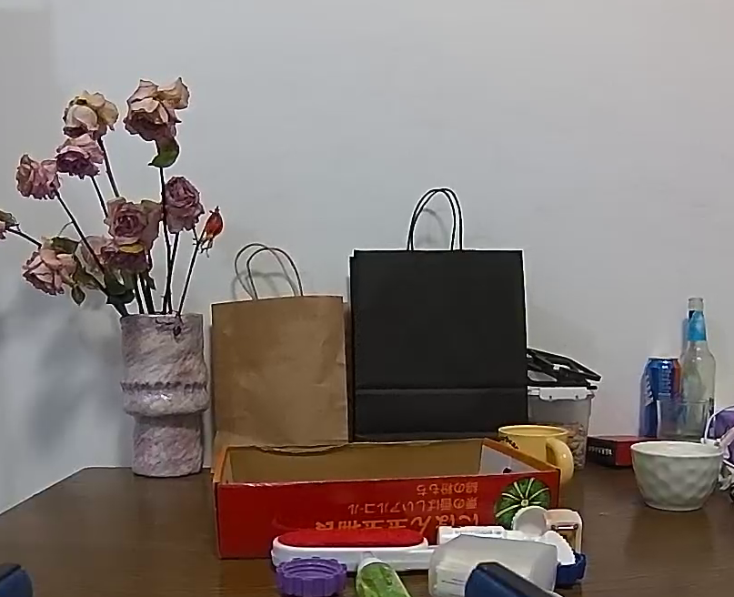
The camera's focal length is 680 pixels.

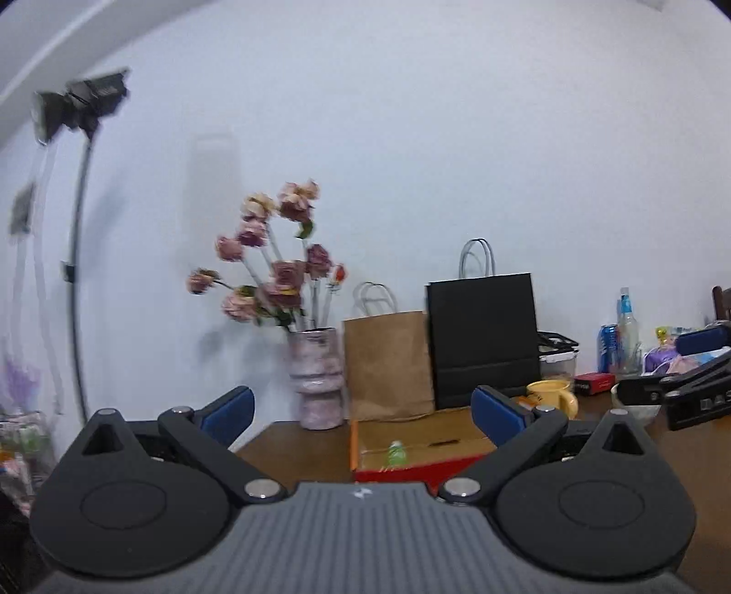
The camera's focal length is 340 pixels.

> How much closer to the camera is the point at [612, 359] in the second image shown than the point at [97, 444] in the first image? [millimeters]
301 mm
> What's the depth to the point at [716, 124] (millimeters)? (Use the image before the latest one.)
1126 mm
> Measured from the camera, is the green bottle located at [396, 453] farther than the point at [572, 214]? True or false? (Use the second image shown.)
false
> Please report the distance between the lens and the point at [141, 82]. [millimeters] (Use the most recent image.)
1020 mm
